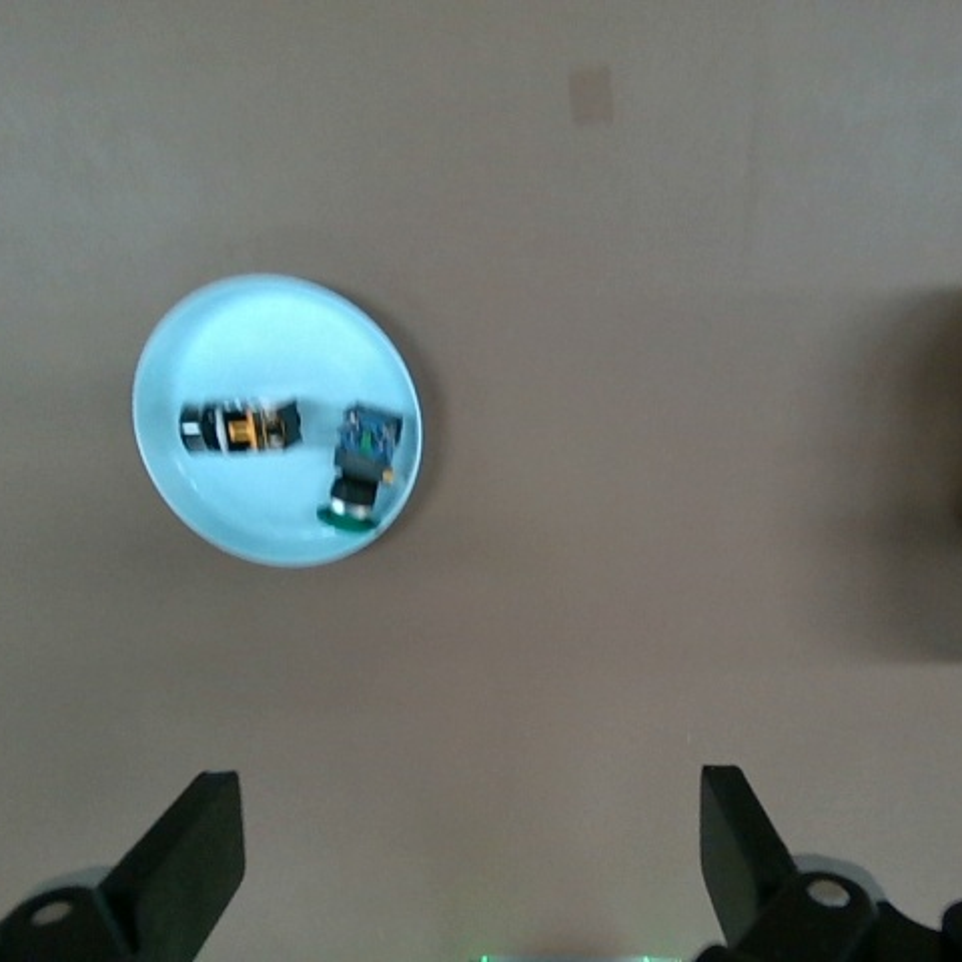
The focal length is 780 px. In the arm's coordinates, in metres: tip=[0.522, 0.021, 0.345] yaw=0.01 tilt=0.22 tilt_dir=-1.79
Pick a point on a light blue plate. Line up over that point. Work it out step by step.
Light blue plate: at (259, 335)
Where the gripper would land: (536, 422)
Offset right in the image ≈ -0.173 m
Offset up in the image ≈ 0.058 m
Image right, in the arm's axes = (cos(yaw), sin(yaw)) = (cos(0.01), sin(0.01)) = (1.000, 0.010)
Image up, in the arm's axes = (-sin(yaw), cos(yaw)) = (-0.010, 1.000)
Move = offset right × image right + offset up × image up = -0.173 × (1.000, 0.010) + 0.058 × (-0.010, 1.000) = (-0.174, 0.056) m
Goal = tip + move = (0.522, 0.021) + (-0.174, 0.056) = (0.348, 0.077) m
Length of the move = √((-0.174)² + 0.056²) = 0.183 m
Lined up already (within 0.02 m)? 0.183 ≥ 0.02, so no
